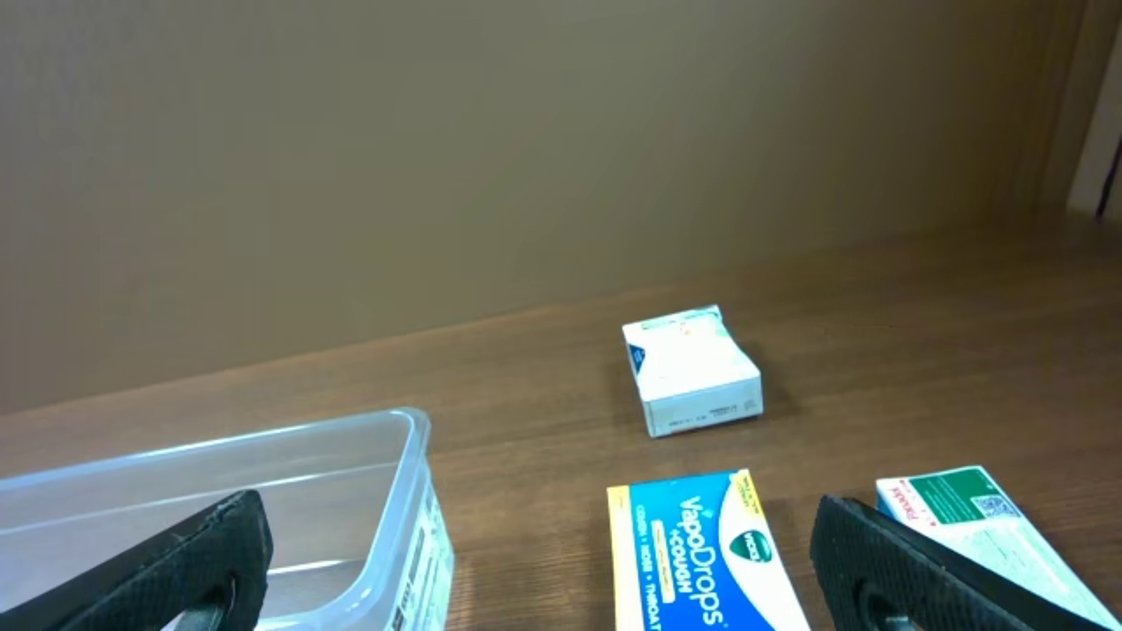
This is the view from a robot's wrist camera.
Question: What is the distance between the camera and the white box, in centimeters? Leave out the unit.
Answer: 39.6

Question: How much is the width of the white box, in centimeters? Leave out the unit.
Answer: 7.9

